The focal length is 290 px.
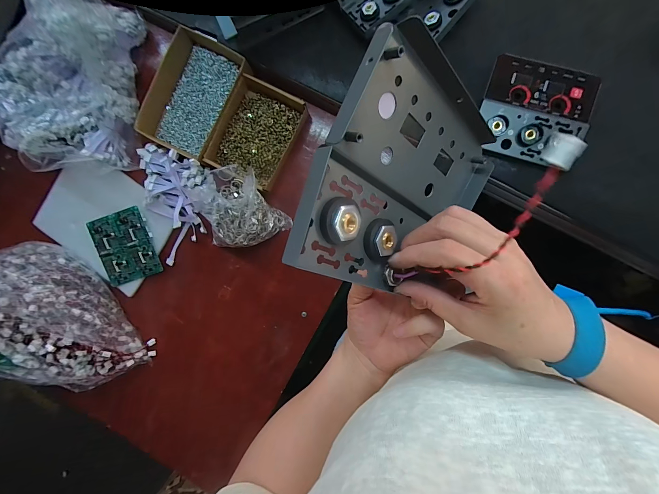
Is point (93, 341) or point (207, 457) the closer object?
point (93, 341)

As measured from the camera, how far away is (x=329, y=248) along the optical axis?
0.619 feet

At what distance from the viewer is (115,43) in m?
0.54

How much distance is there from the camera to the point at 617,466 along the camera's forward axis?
0.485ft

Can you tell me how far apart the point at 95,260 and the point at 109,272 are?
0.162 ft

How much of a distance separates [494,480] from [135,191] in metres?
0.68

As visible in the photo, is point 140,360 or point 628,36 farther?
point 140,360

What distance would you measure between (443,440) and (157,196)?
61.2cm

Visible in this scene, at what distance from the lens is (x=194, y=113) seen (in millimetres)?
572

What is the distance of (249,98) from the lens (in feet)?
1.84

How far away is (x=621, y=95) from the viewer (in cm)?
43.1

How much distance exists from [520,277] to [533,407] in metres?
0.08

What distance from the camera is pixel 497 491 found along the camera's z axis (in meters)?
0.15

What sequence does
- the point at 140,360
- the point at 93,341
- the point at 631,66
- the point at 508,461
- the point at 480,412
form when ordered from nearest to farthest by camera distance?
1. the point at 508,461
2. the point at 480,412
3. the point at 631,66
4. the point at 93,341
5. the point at 140,360

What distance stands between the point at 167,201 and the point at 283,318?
328mm

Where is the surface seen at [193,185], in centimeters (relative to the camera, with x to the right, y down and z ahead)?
(-25.8, -11.7, 55.2)

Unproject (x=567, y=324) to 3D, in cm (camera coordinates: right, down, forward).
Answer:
(16.0, 5.2, 19.5)

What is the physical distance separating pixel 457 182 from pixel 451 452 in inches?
7.77

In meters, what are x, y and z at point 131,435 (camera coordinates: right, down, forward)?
(-0.412, 0.392, 0.605)

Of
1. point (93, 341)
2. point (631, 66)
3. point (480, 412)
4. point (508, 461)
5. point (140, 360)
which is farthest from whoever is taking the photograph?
point (140, 360)

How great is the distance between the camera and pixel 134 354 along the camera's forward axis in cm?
57.5

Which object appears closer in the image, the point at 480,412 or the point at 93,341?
the point at 480,412

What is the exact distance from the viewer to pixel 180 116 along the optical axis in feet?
1.88
